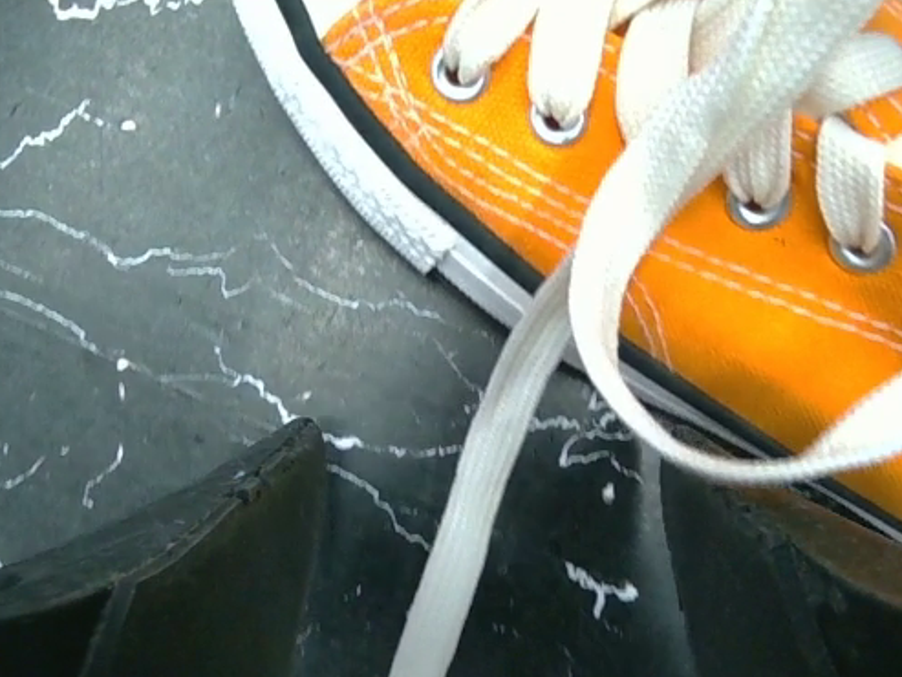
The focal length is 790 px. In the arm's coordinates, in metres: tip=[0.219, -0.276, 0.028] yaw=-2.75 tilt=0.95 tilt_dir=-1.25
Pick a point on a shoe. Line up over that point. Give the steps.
Shoe: at (840, 315)
Going straight down, the gripper lands at: (488, 442)
Gap right in the image ≈ 0.052 m
Gap up in the image ≈ 0.022 m
Image right, in the arm's axes = (cos(yaw), sin(yaw)) = (cos(-2.75), sin(-2.75)) = (-0.924, -0.382)
Image up, in the arm's axes = (-sin(yaw), cos(yaw)) = (0.382, -0.924)
Move = gap right × image right + gap up × image up = 0.052 × (-0.924, -0.382) + 0.022 × (0.382, -0.924) = (-0.040, -0.040) m
Target = tip + move = (0.219, -0.276) + (-0.040, -0.040) = (0.179, -0.316) m
Distance to move = √((-0.040)² + (-0.040)²) = 0.057 m
Lined up before moving (within 0.02 m)? 0.057 ≥ 0.02, so no
